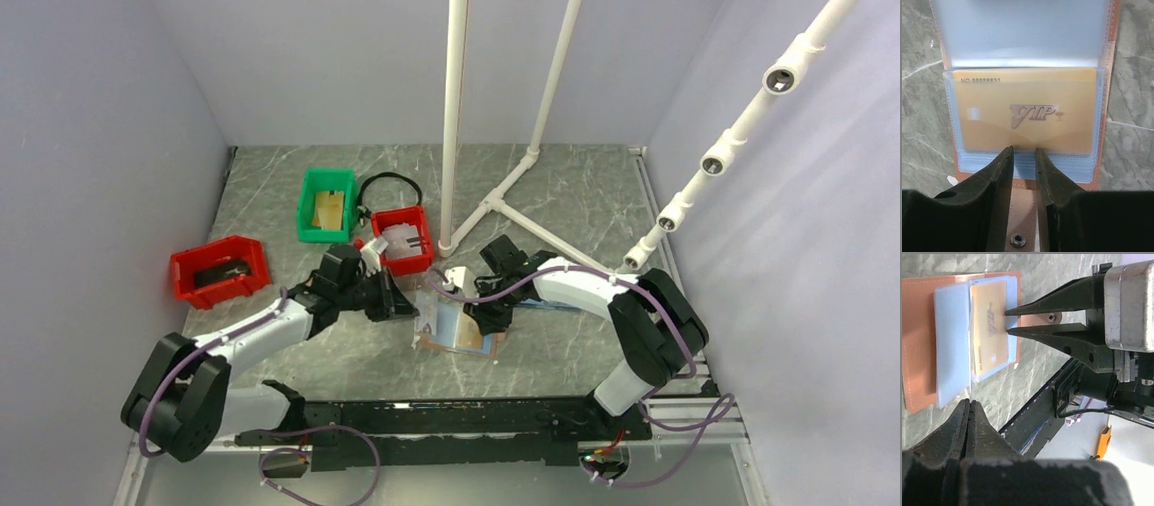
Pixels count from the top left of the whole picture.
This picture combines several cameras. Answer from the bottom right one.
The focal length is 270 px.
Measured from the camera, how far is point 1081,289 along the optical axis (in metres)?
0.198

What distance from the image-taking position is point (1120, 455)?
1154 mm

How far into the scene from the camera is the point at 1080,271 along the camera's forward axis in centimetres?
43.8

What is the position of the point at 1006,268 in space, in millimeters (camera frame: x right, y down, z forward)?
(-23, -115, 272)

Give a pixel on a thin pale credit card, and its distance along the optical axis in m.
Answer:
[970, 388], 0.270 m

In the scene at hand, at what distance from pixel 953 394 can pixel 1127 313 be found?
17.0 centimetres

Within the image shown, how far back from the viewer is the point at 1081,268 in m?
0.442

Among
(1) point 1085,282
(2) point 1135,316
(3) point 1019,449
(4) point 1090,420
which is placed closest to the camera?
(2) point 1135,316

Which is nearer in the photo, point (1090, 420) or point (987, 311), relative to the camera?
point (987, 311)

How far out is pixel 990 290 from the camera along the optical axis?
0.837 ft

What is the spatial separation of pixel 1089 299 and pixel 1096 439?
0.745 metres

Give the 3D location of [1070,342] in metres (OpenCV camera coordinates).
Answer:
(0.034, -0.031, 0.228)

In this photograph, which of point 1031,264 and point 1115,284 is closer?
point 1115,284

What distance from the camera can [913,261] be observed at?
17.8 centimetres

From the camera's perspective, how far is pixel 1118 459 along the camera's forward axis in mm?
1158

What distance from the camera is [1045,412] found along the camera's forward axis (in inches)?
18.13

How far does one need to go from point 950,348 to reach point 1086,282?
119 mm

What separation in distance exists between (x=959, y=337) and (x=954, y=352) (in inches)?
0.55
